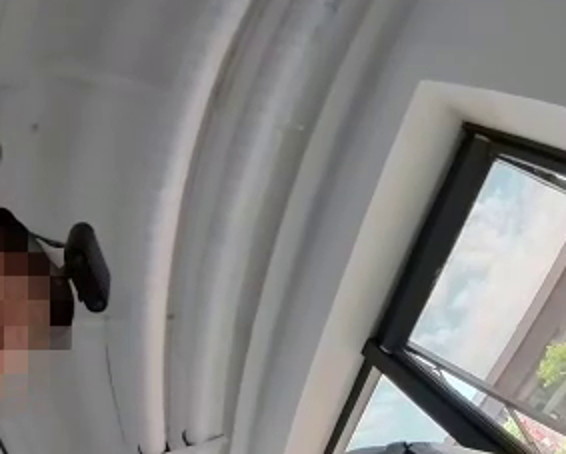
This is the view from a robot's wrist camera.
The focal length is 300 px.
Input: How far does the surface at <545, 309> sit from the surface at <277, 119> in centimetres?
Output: 100.7
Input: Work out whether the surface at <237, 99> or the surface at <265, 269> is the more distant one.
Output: surface at <265, 269>
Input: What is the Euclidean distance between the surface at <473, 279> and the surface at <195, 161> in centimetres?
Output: 92.3
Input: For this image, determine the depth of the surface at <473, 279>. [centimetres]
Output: 86.3
